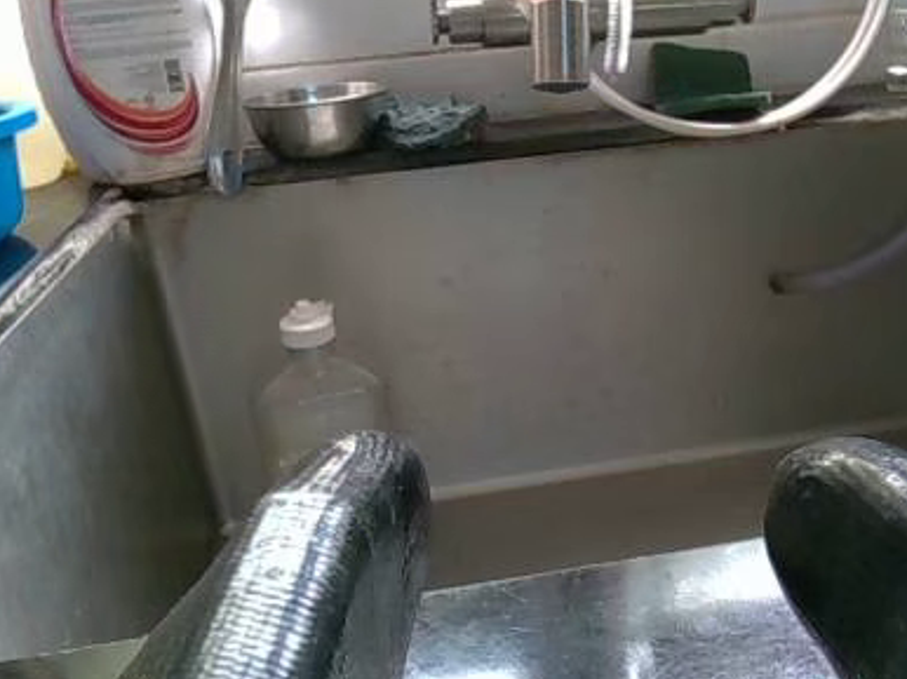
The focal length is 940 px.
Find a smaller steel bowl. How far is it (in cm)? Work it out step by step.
Location: (299, 123)
Edges: (254, 128), (373, 115)
Apparent size = √((373 − 254)² + (128 − 115)²) = 120 px
Real size ≈ 6.7 cm
Distance from the camera = focal length × real size ÷ apparent size = 940 × 6.7 ÷ 120 = 52.5 cm
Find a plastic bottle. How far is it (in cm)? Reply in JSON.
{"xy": [116, 22], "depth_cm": 48.5}
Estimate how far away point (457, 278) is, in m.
0.58
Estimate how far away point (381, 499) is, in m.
0.08
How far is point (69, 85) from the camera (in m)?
0.49
